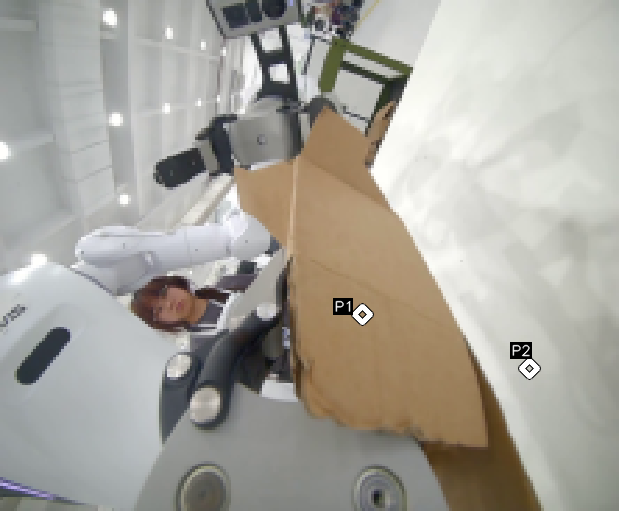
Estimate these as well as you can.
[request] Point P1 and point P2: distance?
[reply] roughly 20.3 centimeters
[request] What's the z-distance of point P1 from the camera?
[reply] Approximately 6.9 centimeters.
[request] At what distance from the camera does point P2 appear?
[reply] Point P2 sits about 16.4 centimeters away.
